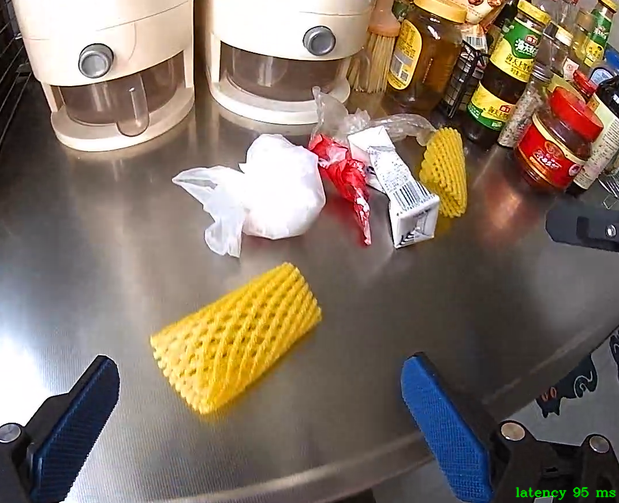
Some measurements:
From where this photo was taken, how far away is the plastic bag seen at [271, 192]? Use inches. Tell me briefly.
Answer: 8.2 inches from the camera.
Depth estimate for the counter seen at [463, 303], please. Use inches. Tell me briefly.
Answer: Close to 9.6 inches.
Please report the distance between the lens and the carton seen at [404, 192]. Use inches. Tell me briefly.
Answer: Roughly 8.6 inches from the viewpoint.
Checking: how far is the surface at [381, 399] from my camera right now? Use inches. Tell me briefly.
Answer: It's about 7.6 inches away.
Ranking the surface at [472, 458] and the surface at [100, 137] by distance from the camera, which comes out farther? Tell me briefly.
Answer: The surface at [100, 137] is farther.
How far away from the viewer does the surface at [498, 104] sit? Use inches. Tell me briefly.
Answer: 12.8 inches, roughly.
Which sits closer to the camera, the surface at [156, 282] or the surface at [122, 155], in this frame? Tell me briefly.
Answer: The surface at [156, 282], I think.
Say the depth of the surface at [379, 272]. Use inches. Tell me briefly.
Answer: 9.6 inches.
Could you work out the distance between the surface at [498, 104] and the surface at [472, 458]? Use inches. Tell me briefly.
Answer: My estimate is 14.7 inches.
